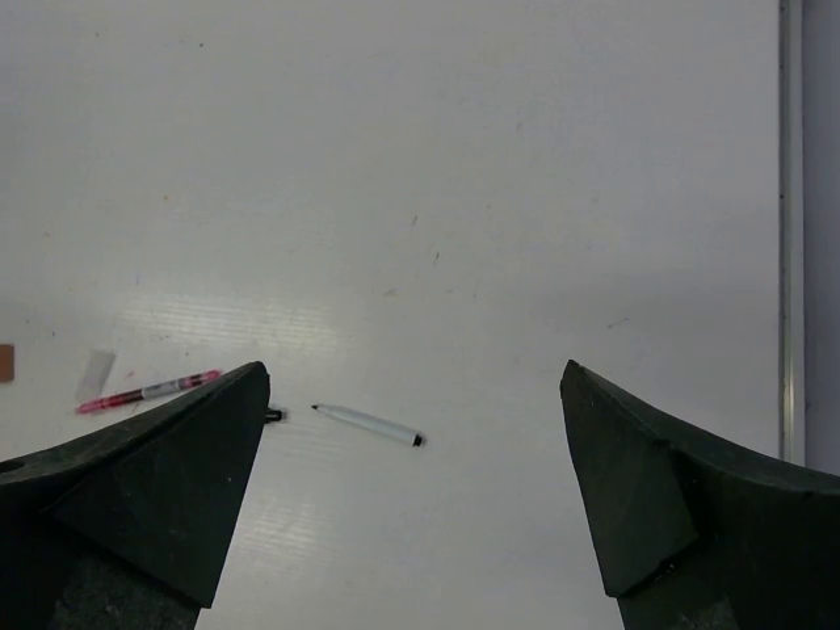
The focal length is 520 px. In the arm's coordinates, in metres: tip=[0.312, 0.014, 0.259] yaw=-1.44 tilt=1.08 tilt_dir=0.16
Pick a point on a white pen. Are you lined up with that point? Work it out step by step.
White pen: at (369, 423)
Going straight down, the gripper lands at: (447, 403)
Error right in the picture ≈ -0.060 m
Error up in the picture ≈ -0.015 m
Picture right, in the arm's axes = (cos(yaw), sin(yaw)) = (cos(-1.44), sin(-1.44)) = (0.130, -0.991)
Picture up, in the arm's axes = (-sin(yaw), cos(yaw)) = (0.991, 0.130)
Move = error right × picture right + error up × picture up = -0.060 × (0.130, -0.991) + (-0.015) × (0.991, 0.130) = (-0.023, 0.058) m
Goal = tip + move = (0.312, 0.014) + (-0.023, 0.058) = (0.289, 0.072) m
Length of the move = √((-0.023)² + 0.058²) = 0.062 m
Lined up (within 0.02 m)? 0.062 ≥ 0.02, so no
